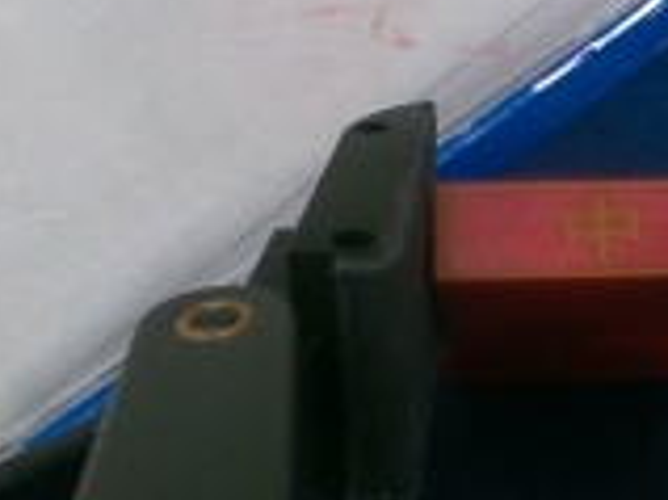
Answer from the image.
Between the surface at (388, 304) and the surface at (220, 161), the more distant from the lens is the surface at (220, 161).
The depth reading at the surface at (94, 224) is 15.8cm.
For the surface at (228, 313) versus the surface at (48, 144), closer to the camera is the surface at (228, 313).
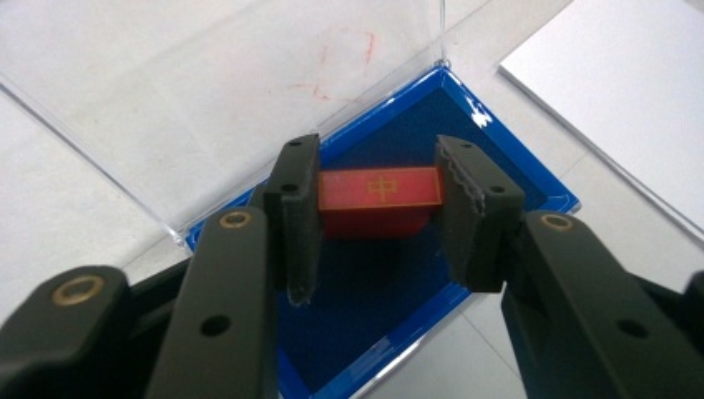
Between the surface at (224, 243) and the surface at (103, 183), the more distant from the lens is the surface at (103, 183).
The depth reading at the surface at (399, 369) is 13.6cm.
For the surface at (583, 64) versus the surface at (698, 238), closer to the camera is the surface at (698, 238).
